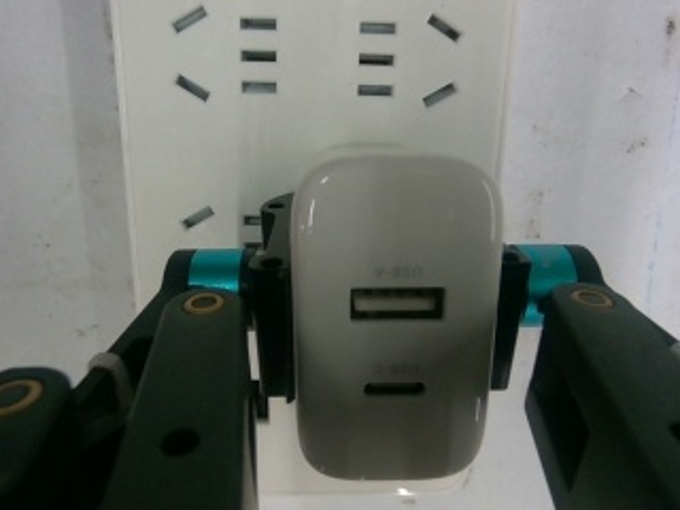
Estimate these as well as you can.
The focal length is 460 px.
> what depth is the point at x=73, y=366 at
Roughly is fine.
about 14 cm
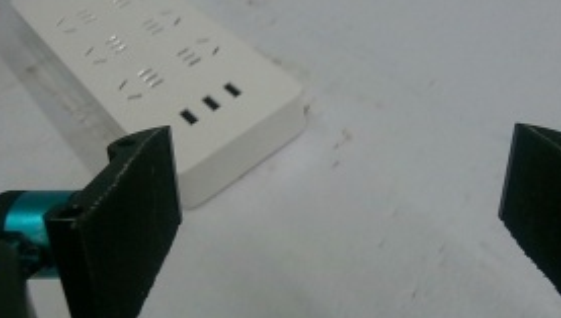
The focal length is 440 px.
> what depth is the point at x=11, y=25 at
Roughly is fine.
about 35 cm
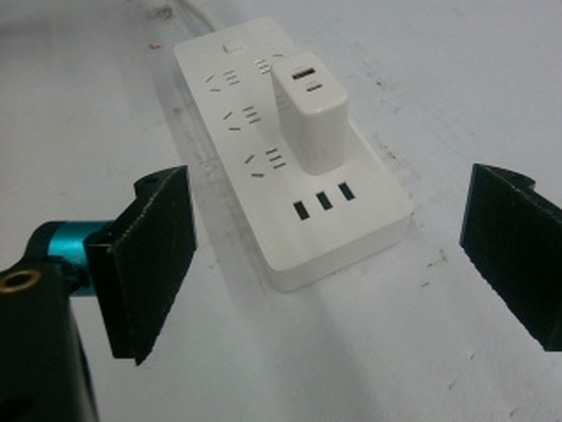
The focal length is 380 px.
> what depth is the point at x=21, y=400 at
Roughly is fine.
about 5 cm
